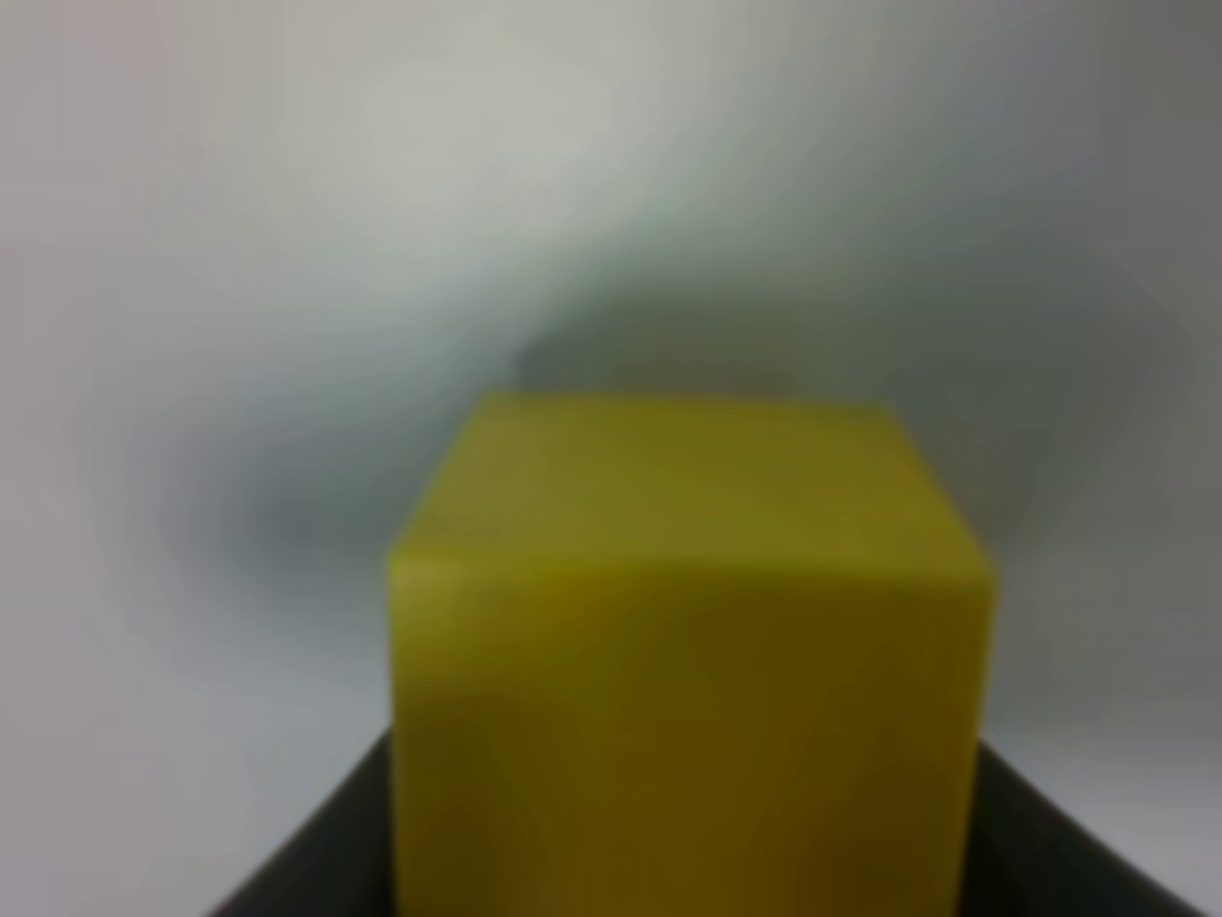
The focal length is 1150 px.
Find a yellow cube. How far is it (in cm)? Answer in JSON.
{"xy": [690, 621], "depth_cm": 8.0}
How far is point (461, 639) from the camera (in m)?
0.081
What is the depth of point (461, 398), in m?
0.121
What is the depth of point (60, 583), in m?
0.136
